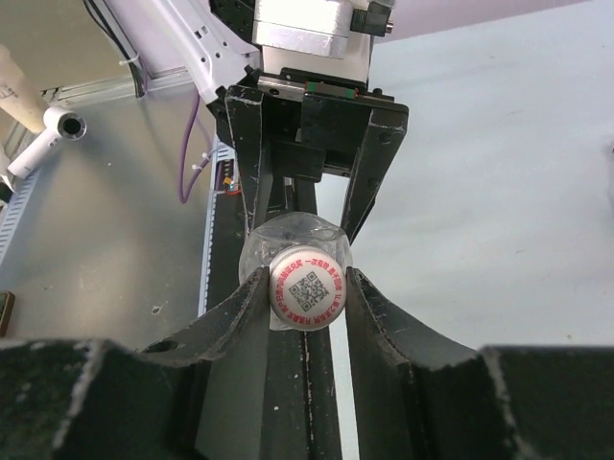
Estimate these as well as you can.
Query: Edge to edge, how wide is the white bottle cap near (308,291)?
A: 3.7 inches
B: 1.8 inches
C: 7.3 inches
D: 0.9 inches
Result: D
